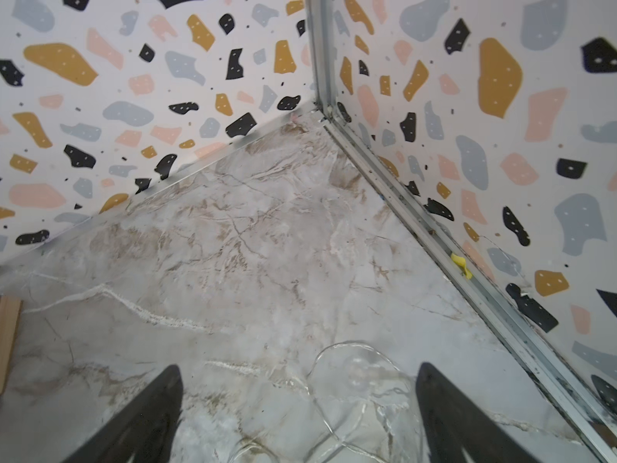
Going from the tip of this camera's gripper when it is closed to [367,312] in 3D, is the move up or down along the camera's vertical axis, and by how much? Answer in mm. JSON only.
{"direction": "down", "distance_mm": 39}

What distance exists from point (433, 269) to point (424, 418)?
0.834ft

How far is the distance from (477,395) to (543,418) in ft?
0.18

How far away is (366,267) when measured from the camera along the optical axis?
1.089ft

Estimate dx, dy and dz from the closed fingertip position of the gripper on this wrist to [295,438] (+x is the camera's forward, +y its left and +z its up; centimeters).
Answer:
(16.9, 1.1, -14.5)

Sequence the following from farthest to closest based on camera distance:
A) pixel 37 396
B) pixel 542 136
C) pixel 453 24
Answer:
pixel 37 396 → pixel 453 24 → pixel 542 136

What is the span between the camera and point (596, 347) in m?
0.27

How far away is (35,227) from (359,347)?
54.5cm

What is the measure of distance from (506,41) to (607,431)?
1.112ft

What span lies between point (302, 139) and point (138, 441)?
42.5 cm

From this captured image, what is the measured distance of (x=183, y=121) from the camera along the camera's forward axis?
41.7 centimetres

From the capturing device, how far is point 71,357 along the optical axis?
32.8cm

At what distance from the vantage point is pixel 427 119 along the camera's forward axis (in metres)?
0.32

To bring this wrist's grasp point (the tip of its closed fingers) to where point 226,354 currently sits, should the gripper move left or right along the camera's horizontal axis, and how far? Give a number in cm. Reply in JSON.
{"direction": "left", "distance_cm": 9.6}

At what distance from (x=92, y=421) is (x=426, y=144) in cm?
51.3

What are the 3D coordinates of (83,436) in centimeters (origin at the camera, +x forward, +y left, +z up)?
(28.7, 25.6, -21.7)

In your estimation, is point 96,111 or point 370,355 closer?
point 370,355

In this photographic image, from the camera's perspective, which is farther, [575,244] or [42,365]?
[42,365]

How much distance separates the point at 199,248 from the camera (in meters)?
0.38

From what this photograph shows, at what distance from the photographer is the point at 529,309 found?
0.32m

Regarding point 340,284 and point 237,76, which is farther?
point 237,76

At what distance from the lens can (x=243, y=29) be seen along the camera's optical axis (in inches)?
14.51

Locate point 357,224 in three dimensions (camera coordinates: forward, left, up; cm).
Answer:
(35.9, -6.6, 0.9)

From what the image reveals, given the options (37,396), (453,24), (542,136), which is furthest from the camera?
(37,396)

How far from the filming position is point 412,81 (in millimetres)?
318

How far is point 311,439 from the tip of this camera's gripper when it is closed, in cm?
22.1

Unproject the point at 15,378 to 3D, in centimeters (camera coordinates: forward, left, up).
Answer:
(32.4, 38.1, -17.8)
